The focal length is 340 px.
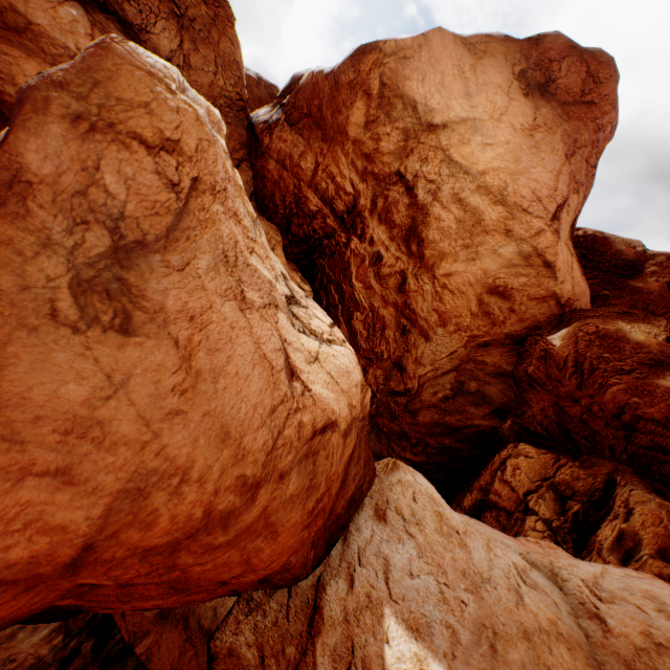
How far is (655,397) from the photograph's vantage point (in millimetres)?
12383

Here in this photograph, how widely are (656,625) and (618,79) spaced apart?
1025 inches

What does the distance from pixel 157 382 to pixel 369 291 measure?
1434 centimetres

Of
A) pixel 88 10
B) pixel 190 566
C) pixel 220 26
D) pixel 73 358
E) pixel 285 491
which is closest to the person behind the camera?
pixel 73 358

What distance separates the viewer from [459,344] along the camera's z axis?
1602 cm

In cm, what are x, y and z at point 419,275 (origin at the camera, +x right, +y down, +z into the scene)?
(395, -278, 1572)

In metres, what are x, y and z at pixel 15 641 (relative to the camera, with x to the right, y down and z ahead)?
(-8.53, 8.17, 8.94)

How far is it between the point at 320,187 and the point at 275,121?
480 cm

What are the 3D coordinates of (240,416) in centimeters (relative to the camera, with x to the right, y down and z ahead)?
(-137, 117, 484)

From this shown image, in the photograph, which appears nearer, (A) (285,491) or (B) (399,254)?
(A) (285,491)

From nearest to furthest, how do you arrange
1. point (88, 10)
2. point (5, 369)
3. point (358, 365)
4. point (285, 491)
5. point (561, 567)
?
point (5, 369)
point (285, 491)
point (561, 567)
point (358, 365)
point (88, 10)

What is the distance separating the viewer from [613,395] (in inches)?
516

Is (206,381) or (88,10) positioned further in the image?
(88,10)

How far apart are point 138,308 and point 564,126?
21.5 meters

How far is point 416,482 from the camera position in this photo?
829 centimetres

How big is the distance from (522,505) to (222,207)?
41.9ft

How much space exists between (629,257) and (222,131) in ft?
110

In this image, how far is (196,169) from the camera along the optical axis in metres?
5.18

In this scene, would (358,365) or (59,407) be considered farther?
(358,365)

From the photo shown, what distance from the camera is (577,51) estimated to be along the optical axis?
17.1m

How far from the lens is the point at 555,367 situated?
1473cm

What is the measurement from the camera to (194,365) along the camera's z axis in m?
4.51

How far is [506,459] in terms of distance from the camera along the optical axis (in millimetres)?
13062
